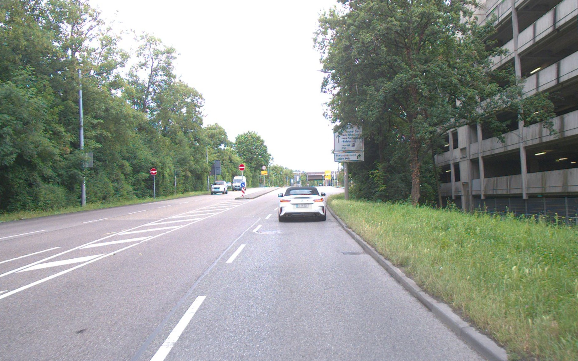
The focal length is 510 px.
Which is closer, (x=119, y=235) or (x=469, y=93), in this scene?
(x=119, y=235)

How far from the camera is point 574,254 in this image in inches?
287

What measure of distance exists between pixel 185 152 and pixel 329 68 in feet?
145

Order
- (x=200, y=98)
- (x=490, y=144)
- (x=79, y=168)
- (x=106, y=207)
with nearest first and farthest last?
(x=79, y=168) < (x=106, y=207) < (x=490, y=144) < (x=200, y=98)

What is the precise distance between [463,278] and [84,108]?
1397 inches

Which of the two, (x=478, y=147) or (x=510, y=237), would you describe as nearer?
(x=510, y=237)

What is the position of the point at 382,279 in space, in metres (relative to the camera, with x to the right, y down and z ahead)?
(1.46, 1.48, 7.95)

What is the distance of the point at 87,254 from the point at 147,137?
44.3 metres

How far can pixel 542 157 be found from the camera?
39858 mm

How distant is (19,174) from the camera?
2708 centimetres

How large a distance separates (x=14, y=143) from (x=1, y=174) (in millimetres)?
1900

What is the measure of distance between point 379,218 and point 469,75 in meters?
12.0

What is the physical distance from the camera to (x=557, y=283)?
579 centimetres

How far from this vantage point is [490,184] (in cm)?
3860

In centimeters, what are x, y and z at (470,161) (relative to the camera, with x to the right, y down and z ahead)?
(1530, -151, 4262)

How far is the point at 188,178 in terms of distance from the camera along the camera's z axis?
63.6m

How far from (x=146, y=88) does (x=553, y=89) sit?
41300 mm

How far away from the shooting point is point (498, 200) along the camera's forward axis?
1490 inches

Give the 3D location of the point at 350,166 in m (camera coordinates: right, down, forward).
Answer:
(4.58, -0.97, 37.94)

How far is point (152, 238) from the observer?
14487 millimetres

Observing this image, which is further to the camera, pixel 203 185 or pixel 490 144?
pixel 203 185

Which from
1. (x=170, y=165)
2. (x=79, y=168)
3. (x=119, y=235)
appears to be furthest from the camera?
(x=170, y=165)

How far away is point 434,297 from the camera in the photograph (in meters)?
6.29
